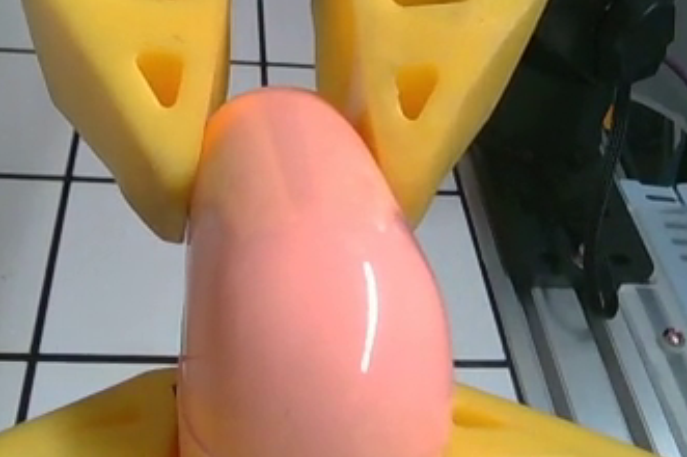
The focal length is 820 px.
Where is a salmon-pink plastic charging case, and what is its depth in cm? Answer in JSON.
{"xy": [316, 356], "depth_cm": 5.9}
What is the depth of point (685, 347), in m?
0.366
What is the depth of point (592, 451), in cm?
7.1
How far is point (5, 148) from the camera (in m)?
0.414
